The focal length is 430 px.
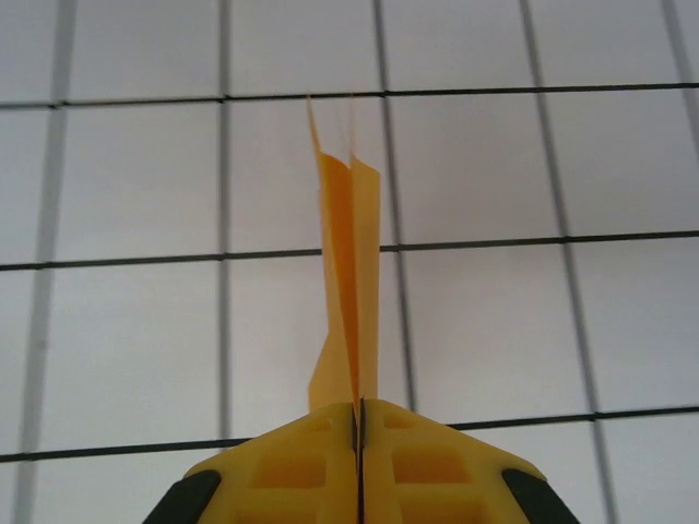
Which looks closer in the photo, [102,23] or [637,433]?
[637,433]

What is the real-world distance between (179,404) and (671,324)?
0.918ft

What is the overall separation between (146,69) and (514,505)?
299 mm

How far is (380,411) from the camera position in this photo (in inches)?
3.28

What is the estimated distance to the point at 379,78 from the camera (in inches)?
10.71

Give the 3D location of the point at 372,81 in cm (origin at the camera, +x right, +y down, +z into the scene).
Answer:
(1.5, -11.7, 27.1)

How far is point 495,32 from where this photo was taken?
28.3 centimetres

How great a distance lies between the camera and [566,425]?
233 millimetres

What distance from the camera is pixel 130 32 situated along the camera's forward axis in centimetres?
27.1

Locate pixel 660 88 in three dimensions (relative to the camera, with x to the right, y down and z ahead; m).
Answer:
(0.205, -0.117, 0.282)

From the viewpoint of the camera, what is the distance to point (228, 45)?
0.892 ft

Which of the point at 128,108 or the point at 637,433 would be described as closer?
the point at 637,433

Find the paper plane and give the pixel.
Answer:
(346, 273)

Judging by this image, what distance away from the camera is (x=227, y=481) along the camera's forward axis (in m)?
0.06

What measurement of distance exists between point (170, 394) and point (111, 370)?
0.03 meters

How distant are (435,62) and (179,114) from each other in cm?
16.4

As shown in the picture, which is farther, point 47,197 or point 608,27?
point 608,27

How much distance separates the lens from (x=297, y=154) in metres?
0.26
